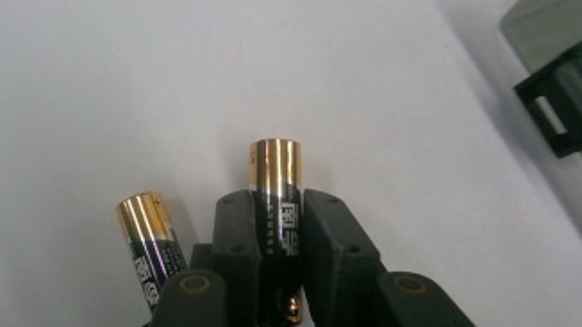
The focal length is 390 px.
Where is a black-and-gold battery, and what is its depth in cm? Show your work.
Pixel: (275, 152)
Edge pixels: (275, 140), (275, 326)
Apparent span = 326 − 140 = 186 px
Physical span ≈ 4.4 cm
Depth = focal length × physical span / apparent span = 390 × 4.4 / 186 = 9.2 cm
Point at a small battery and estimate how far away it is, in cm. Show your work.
Pixel: (141, 211)
Edge pixels: (133, 257), (178, 241)
Apparent span = √((178 − 133)² + (257 − 241)²) = 48 px
Physical span ≈ 1.4 cm
Depth = focal length × physical span / apparent span = 390 × 1.4 / 48 = 11.4 cm
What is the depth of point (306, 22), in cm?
13.6
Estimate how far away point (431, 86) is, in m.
0.130
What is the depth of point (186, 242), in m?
0.123
